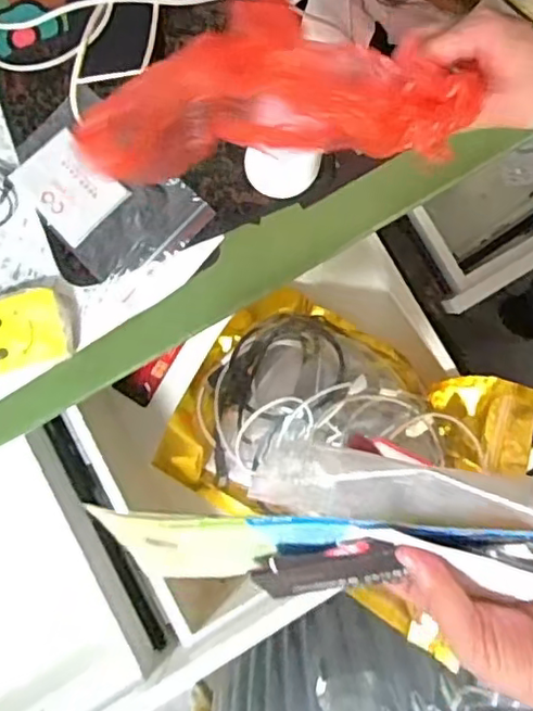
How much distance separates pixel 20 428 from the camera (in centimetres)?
54.7

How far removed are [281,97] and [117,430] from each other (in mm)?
386

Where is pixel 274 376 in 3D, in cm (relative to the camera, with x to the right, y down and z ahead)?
(0.9, 1.0, 61.5)

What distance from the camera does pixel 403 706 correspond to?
52.0 centimetres

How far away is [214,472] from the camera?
2.048ft

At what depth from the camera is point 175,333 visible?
0.536 metres

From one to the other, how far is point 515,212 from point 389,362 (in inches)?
7.64

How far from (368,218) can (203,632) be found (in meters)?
0.344

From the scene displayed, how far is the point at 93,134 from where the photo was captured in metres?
0.299

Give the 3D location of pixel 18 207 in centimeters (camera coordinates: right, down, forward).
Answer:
(-19.6, -12.3, 53.6)

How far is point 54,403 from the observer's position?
1.775 ft

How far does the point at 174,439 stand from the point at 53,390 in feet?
0.430

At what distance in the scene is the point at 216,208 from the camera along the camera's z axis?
1.697ft

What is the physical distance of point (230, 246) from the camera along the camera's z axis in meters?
0.524

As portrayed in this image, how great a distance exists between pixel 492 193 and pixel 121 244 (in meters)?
0.340

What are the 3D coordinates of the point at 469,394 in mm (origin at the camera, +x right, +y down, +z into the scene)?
(165, 25, 546)

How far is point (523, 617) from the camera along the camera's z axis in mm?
352
